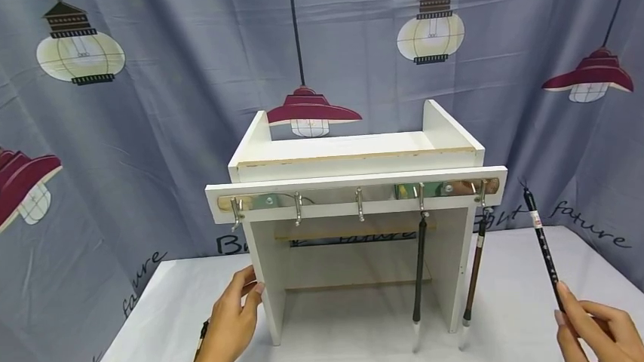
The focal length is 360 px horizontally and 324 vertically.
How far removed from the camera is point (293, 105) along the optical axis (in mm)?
685

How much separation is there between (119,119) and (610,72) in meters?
0.939

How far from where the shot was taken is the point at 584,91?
2.267ft

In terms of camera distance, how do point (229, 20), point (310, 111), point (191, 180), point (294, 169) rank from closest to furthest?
point (294, 169), point (229, 20), point (310, 111), point (191, 180)

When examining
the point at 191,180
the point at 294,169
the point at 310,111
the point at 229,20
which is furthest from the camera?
the point at 191,180

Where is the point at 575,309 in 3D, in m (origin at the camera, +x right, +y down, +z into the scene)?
(0.259, 0.145, 0.361)

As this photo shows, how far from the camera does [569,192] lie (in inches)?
32.84

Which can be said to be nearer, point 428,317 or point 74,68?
point 74,68

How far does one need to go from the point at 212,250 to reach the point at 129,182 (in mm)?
279

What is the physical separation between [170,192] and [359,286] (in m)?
0.450

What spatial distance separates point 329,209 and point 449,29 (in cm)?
42.3

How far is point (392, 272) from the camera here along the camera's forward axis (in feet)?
2.516

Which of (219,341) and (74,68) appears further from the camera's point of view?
(74,68)

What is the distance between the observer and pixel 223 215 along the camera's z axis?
0.475m

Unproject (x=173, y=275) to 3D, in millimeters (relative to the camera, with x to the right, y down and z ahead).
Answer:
(-338, 240, 851)

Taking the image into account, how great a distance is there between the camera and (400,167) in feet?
1.475

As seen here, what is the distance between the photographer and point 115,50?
0.594 meters

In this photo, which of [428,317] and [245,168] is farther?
[428,317]

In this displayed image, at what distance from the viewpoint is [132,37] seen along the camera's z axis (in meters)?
0.592

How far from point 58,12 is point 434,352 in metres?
0.851

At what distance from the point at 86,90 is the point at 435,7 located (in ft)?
2.019

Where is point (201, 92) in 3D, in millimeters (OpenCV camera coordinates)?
(-221, -182, 659)

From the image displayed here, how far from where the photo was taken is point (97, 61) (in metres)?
0.601
